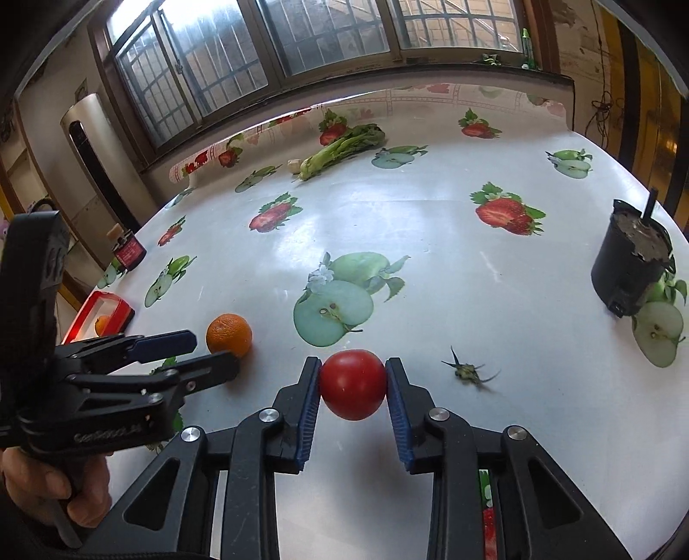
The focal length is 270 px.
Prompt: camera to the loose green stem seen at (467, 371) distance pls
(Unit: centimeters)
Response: 14

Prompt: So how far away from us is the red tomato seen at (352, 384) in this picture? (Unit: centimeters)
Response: 10

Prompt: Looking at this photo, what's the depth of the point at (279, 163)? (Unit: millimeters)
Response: 460

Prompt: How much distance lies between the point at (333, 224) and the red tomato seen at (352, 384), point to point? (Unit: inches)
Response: 8

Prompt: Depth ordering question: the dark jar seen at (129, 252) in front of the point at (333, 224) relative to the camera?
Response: no

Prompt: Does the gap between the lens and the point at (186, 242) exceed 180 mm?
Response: yes

